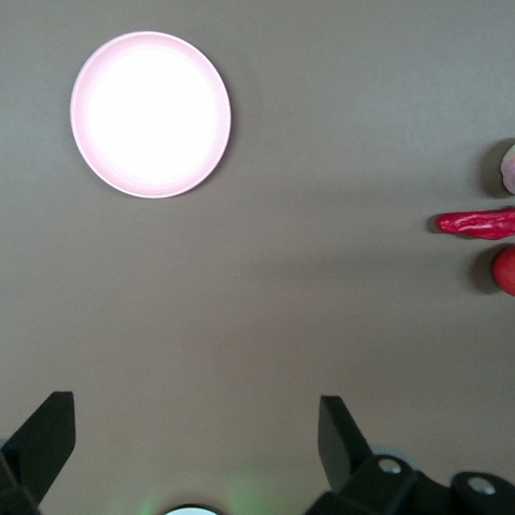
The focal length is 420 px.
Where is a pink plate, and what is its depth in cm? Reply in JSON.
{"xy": [149, 115], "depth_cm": 53.6}
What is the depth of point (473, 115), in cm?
55.1
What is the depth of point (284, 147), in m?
0.556
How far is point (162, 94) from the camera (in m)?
0.530
